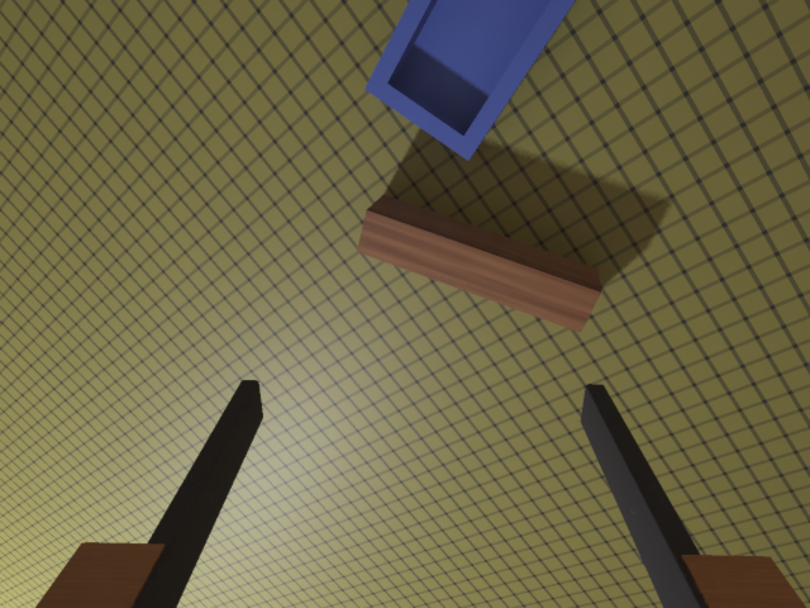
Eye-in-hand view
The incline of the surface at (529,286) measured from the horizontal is 0 deg.
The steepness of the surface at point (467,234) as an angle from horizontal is 90 deg.
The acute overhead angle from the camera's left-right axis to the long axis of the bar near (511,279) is 15 deg.
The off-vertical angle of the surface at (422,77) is 90 deg.
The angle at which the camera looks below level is 59 deg.
